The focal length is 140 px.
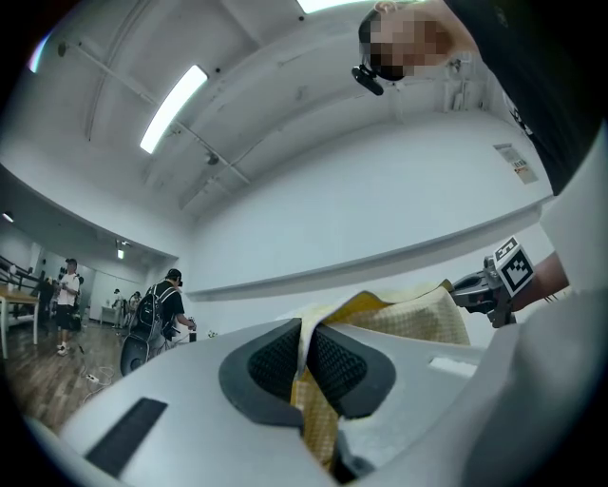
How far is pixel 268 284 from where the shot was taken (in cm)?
148.8

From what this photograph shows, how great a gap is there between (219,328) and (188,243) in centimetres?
189.3

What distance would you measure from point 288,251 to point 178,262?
2451mm

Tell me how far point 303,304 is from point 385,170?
1451mm

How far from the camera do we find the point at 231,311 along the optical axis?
1.623 metres

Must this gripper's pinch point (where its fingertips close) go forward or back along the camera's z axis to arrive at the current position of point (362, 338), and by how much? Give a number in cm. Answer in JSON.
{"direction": "back", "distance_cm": 4.2}

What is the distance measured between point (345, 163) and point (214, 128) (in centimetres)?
180.9

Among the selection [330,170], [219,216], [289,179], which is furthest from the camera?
[219,216]

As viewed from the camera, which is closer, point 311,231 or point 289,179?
point 311,231

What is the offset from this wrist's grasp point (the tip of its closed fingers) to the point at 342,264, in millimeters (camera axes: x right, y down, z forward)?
(290, 109, 1003)

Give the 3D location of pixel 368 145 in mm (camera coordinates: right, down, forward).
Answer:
(696, -1096, 1325)

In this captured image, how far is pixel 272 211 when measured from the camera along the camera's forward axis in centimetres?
164.1

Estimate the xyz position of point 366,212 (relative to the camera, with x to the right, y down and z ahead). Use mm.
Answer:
(508, -264, 1122)

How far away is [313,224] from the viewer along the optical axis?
4.330 ft

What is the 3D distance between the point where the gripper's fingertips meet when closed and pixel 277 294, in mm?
1393

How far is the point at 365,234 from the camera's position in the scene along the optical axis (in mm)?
1073

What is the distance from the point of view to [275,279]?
1354 mm

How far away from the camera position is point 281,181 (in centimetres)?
174.8

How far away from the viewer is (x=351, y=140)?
4.762 ft

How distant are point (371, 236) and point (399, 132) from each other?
1.315 meters

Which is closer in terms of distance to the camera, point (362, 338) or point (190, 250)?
point (362, 338)

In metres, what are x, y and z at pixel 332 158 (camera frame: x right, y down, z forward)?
(0.310, -0.984, 1.486)

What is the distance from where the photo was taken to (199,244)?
2.327 meters

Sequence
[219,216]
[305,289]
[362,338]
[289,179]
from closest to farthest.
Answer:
[362,338] → [305,289] → [289,179] → [219,216]

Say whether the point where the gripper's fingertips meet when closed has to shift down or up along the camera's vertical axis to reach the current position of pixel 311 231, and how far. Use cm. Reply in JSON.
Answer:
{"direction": "up", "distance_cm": 17.1}

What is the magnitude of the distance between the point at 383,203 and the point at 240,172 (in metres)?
1.983
